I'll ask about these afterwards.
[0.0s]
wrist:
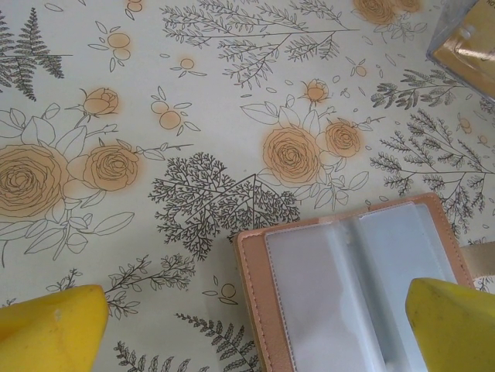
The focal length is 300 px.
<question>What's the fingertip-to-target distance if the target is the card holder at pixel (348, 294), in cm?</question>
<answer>9.7</answer>
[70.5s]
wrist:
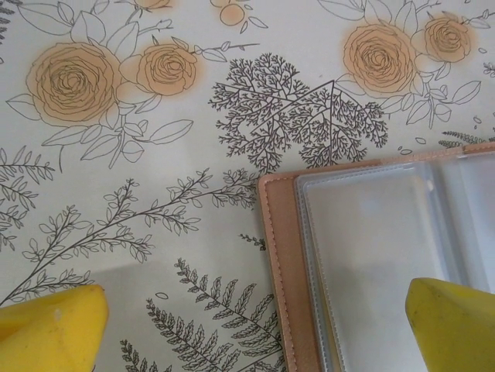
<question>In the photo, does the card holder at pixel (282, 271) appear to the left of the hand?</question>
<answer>No</answer>
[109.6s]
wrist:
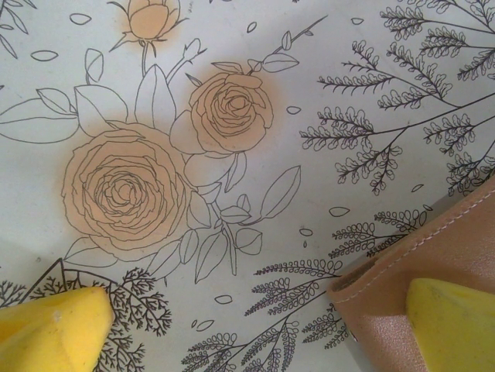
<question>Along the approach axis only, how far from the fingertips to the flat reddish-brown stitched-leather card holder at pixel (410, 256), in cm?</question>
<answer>0.7</answer>
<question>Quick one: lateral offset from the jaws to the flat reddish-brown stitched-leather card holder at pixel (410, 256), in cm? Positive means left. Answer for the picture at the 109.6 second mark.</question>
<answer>-4.9</answer>
